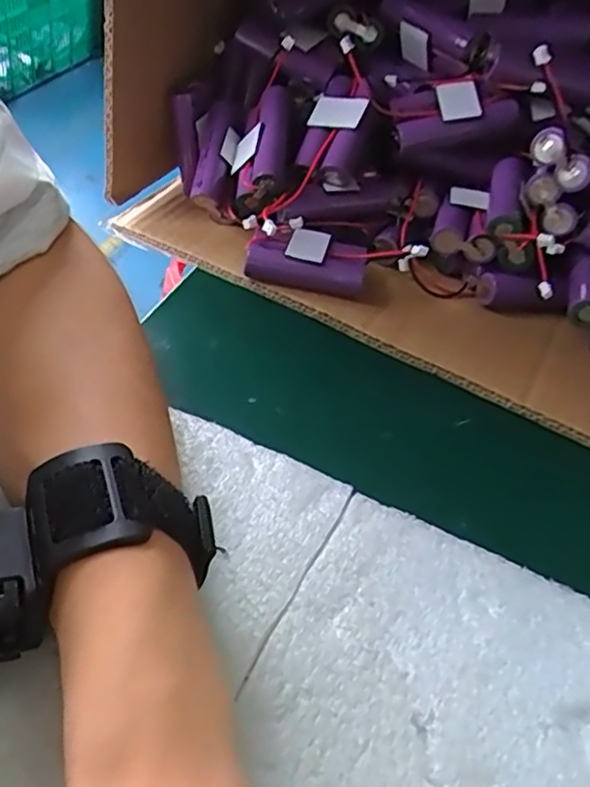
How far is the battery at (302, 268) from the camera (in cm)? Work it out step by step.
Endpoints: (247, 247), (364, 271)
True size ≈ 6.8 cm
Apparent size = √((364 - 247)² + (271 - 247)²) = 119 px
Focal length ≈ 650 px
Depth = focal length × true size / apparent size = 650 × 6.8 / 119 = 37.1 cm
